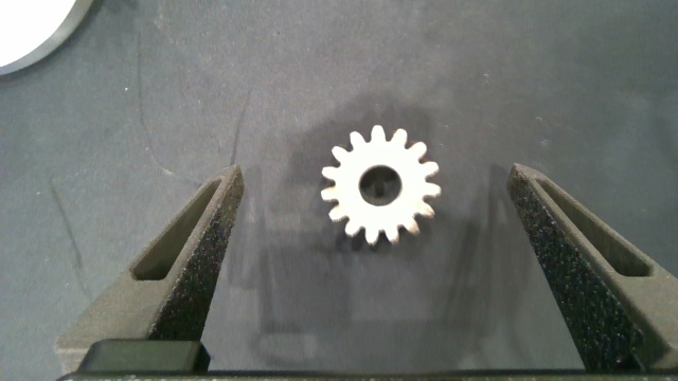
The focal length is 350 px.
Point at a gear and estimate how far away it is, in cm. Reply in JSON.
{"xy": [377, 218], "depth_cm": 12.3}
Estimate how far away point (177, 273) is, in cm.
7.8
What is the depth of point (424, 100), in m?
0.14
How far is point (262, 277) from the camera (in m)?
0.15
